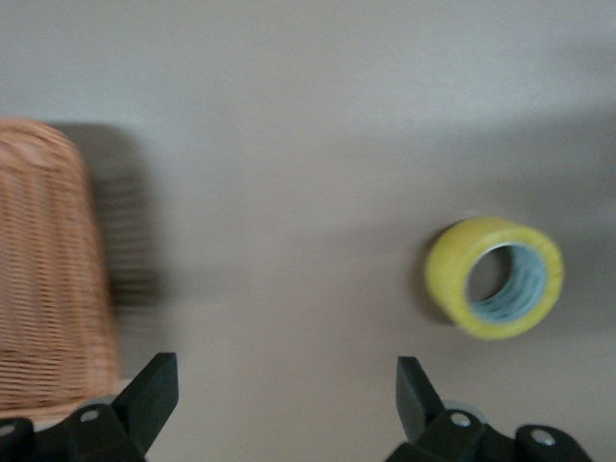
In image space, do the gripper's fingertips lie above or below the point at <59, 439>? The gripper's fingertips appear above the point at <59, 439> in the 2D image.
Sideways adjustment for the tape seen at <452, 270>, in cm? 13.5 cm right, approximately.
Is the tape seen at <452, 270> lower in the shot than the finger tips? No.
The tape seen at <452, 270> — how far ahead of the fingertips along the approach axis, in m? Roughly 0.166 m ahead of the tips.
